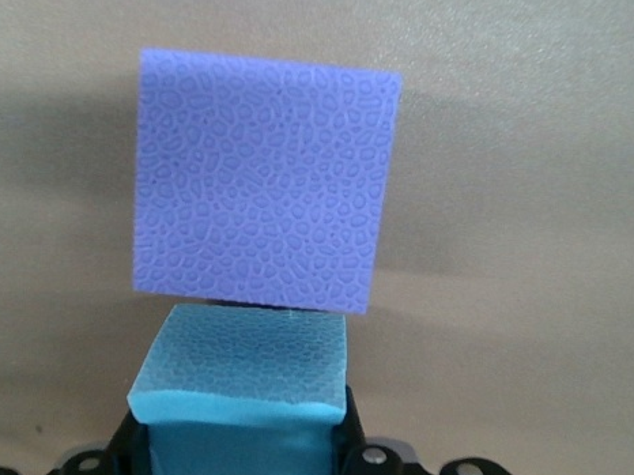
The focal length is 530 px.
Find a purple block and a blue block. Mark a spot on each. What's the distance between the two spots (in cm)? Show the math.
Purple block: at (263, 193), depth ≈ 12.0 cm
Blue block: at (240, 430), depth ≈ 13.3 cm
Gap across the image ≈ 5.9 cm
Depth gap = 13.3 - 12.0 = 1.3 cm
Straight-line distance = sqrt(gap across the image^2 + depth gap^2) = sqrt(5.9^2 + 1.3^2) = 6.0 cm
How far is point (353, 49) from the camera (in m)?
0.168
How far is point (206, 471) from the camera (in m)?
0.136
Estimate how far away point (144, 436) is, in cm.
13.7
